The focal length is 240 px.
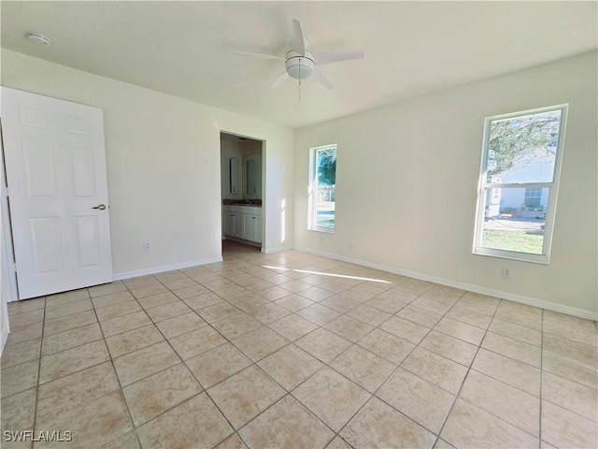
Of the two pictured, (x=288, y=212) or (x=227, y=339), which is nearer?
(x=227, y=339)

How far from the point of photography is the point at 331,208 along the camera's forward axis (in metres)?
4.74

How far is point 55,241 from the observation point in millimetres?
2725

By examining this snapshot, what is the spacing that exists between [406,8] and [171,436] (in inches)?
119

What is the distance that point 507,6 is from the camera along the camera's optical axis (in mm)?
1768

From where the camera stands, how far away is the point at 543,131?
2604mm

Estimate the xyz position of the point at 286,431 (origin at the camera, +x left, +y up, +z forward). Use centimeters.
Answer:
(6, -103, 121)

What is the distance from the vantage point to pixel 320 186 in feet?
16.3

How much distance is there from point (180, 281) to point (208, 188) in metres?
1.56

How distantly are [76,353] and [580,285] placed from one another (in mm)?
4486

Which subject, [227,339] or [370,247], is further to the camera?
[370,247]

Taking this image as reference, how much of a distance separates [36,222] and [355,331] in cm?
347

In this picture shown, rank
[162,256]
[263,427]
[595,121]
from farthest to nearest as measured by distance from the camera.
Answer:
[162,256] > [595,121] > [263,427]

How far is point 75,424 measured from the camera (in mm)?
1228

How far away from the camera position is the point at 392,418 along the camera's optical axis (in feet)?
4.25

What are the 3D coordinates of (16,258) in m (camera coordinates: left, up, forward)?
(2.92, -0.35, 2.52)

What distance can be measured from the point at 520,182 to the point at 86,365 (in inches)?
169

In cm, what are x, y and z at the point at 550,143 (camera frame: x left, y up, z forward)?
(-265, 85, 257)

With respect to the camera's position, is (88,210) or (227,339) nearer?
(227,339)

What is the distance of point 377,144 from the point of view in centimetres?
385

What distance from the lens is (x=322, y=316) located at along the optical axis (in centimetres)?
238

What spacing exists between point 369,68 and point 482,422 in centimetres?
303

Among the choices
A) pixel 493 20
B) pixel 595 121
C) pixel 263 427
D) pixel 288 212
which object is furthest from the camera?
pixel 288 212
